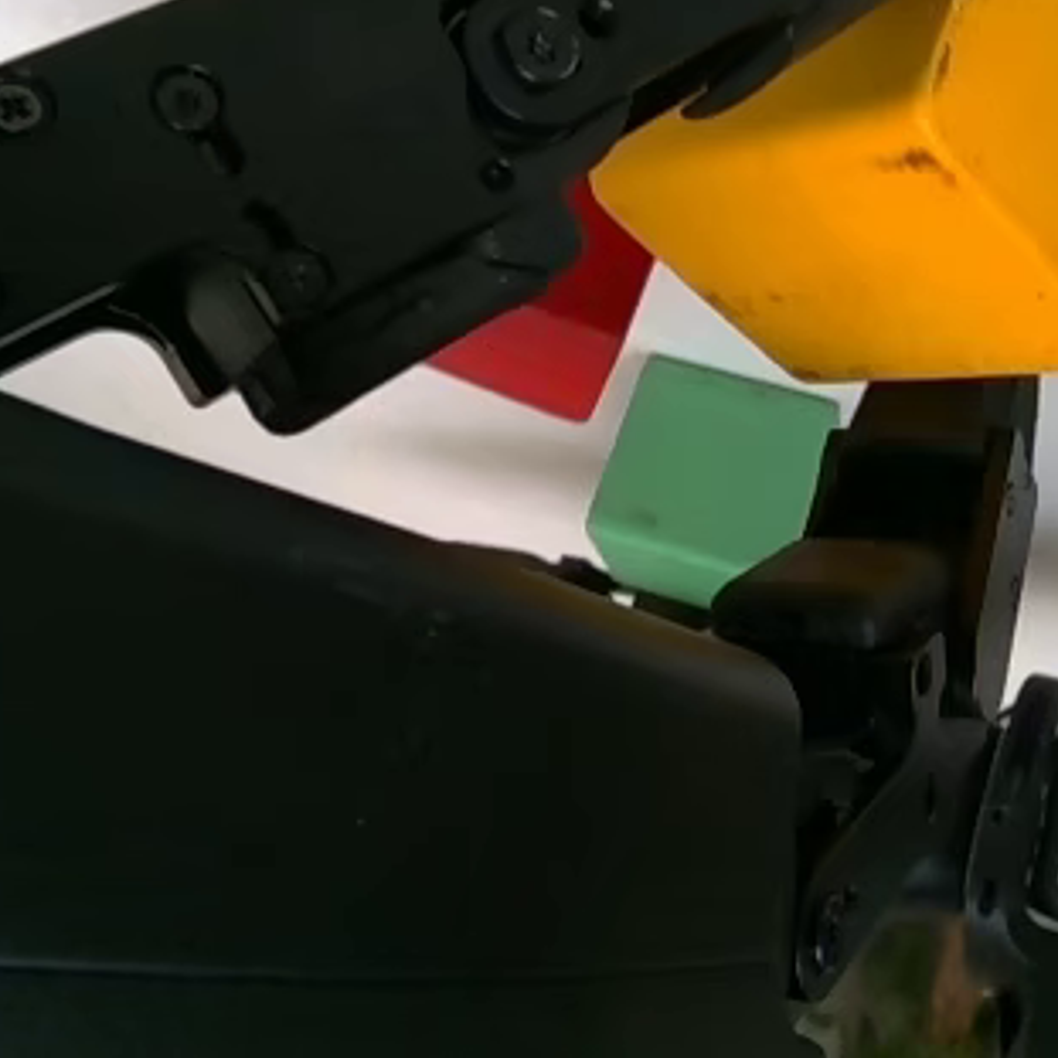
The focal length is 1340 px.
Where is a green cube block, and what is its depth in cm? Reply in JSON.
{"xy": [712, 464], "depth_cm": 31.4}
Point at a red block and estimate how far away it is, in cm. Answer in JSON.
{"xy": [546, 355], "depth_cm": 19.3}
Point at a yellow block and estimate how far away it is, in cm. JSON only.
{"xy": [940, 199], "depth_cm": 12.1}
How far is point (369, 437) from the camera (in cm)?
50.1
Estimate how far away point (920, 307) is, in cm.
13.8
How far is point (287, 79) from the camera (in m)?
0.083
